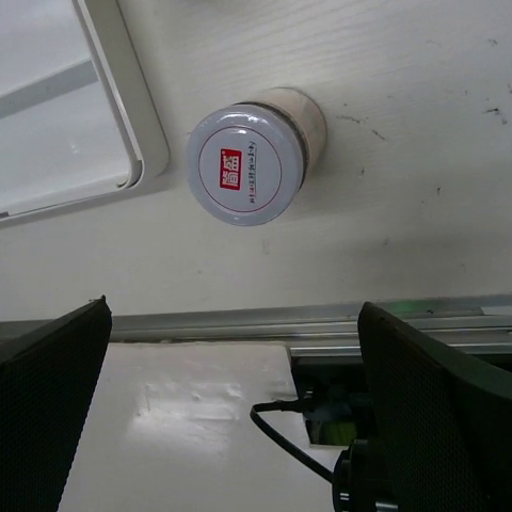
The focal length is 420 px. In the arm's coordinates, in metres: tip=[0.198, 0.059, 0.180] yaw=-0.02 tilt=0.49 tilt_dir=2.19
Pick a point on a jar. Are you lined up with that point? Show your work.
Jar: pixel (254, 149)
Where the gripper would land: (318, 174)
Error right in the image ≈ -0.019 m
Error up in the image ≈ 0.037 m
Image right, in the arm's axes = (cos(yaw), sin(yaw)) = (cos(-0.02), sin(-0.02)) = (1.000, -0.020)
Image up, in the arm's axes = (-sin(yaw), cos(yaw)) = (0.020, 1.000)
Move = error right × image right + error up × image up = -0.019 × (1.000, -0.020) + 0.037 × (0.020, 1.000) = (-0.018, 0.037) m
Target = tip + move = (0.198, 0.059) + (-0.018, 0.037) = (0.180, 0.096) m
Distance to move = √((-0.018)² + 0.037²) = 0.041 m
Lined up (within 0.02 m)? 0.041 ≥ 0.02, so no
